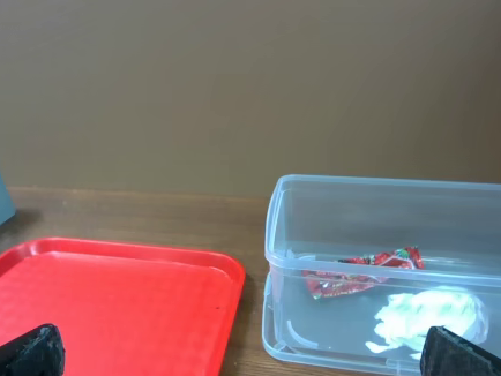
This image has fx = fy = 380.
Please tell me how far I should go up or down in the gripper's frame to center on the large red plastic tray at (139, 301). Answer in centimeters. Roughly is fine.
down 18
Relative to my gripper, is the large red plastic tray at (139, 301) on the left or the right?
left
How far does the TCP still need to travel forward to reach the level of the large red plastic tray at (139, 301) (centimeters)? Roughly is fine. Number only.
24
